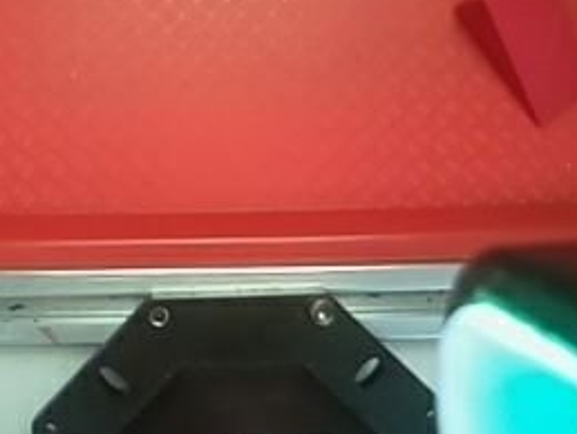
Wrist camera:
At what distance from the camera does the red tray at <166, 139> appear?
roughly 27.9 cm
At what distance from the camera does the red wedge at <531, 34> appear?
roughly 28.8 cm
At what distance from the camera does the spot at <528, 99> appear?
roughly 29.4 cm
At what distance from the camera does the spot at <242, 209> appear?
roughly 28.7 cm
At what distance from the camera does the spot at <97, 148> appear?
roughly 27.5 cm
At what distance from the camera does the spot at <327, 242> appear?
roughly 28.4 cm
